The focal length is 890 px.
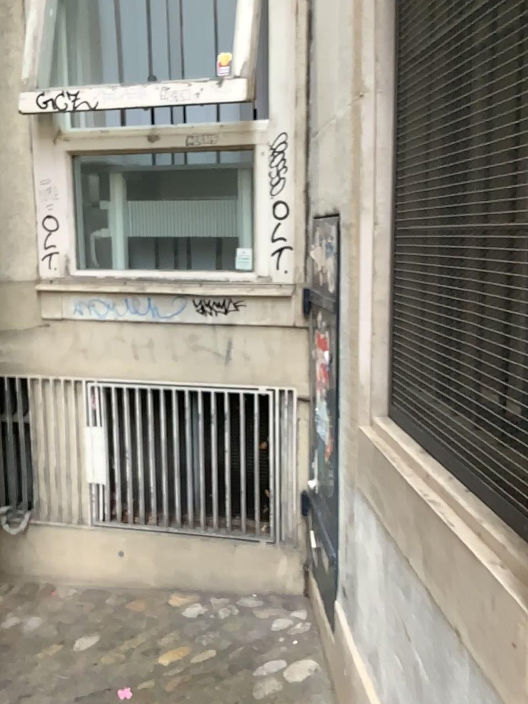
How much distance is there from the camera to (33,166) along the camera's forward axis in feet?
11.2

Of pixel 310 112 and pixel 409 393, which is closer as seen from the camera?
pixel 409 393

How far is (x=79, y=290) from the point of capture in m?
3.42

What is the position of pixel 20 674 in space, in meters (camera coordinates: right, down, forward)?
(-0.80, 1.07, 2.88)

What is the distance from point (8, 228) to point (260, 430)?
1261 mm

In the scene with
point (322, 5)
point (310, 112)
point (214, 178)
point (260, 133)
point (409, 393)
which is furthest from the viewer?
point (214, 178)

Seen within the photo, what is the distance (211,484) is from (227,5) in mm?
1917

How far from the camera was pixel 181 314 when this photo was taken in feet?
10.8

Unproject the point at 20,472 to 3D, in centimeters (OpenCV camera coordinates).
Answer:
(-100, 49, 362)

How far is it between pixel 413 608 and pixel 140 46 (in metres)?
2.82

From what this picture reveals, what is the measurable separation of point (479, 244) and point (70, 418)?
2335 millimetres

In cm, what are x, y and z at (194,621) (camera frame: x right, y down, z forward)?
(-25, 97, 317)

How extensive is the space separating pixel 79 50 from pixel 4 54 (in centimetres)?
39

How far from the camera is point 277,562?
3405mm

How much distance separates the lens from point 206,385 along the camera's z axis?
3301mm

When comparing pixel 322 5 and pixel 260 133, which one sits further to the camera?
pixel 260 133

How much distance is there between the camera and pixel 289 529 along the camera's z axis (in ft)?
10.9

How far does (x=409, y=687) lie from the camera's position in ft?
5.62

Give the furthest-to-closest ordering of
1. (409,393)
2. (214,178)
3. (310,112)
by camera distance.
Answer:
(214,178) > (310,112) > (409,393)

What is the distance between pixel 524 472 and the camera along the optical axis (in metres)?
1.32

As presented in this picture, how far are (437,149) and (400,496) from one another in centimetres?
69

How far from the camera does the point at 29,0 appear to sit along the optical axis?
3.32 m
